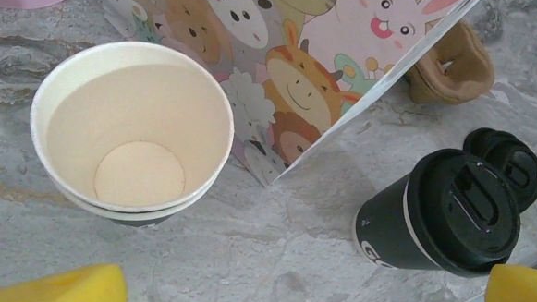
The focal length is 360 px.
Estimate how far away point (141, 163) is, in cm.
26.5
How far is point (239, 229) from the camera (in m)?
0.297
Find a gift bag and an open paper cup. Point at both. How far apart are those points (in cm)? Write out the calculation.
Gift bag: at (305, 19), depth ≈ 17.4 cm
Open paper cup: at (134, 135), depth ≈ 25.9 cm
Offset in the image plane ≈ 13.2 cm
Depth offset = 25.9 − 17.4 = 8.5 cm
Straight-line distance = √(offset in the image plane² + depth offset²) = √(13.2² + 8.5²) = 15.7 cm
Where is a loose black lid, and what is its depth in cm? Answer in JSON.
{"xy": [506, 163], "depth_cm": 38.7}
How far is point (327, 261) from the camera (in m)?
0.316
